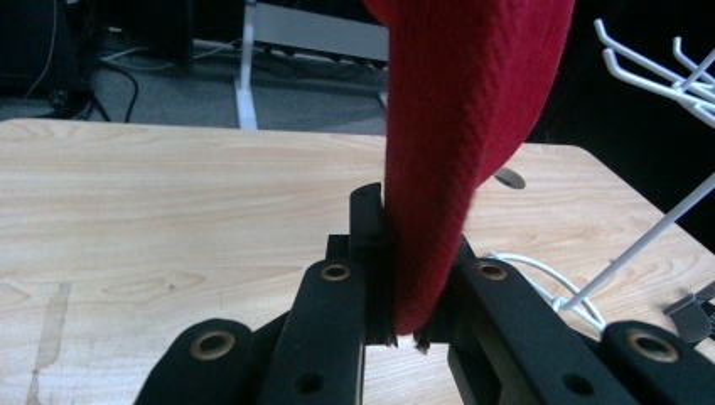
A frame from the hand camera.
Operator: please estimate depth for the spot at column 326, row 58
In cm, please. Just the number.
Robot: 207.4
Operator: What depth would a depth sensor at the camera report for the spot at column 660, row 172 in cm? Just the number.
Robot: 98.0
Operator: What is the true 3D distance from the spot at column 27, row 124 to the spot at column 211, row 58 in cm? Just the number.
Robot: 163.9
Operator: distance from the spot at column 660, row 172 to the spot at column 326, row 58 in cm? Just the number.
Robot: 165.1
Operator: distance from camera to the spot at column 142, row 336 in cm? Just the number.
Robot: 22.0
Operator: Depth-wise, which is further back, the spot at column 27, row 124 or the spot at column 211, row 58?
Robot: spot at column 211, row 58
